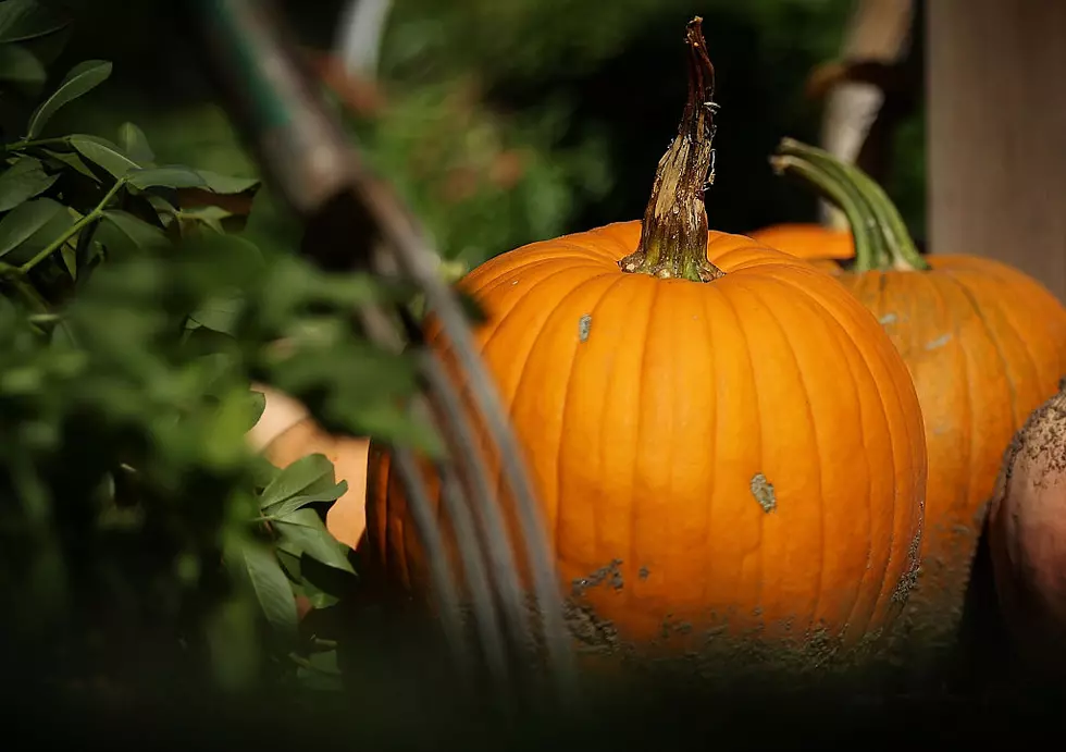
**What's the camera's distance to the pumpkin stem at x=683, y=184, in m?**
~0.924 meters

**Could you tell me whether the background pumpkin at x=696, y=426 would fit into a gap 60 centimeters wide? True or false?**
true

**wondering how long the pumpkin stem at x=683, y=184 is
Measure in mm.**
~140 millimeters

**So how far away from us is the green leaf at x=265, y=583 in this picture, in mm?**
~829 millimeters

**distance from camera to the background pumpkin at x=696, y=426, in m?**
~0.860 meters

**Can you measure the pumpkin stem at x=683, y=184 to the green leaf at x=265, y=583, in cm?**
~30.5 centimeters

